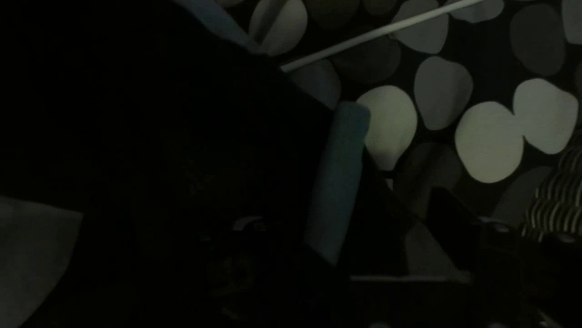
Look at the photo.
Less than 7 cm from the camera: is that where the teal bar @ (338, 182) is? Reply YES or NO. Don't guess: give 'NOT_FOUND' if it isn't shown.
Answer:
NO
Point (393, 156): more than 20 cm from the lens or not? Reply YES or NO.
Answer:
YES
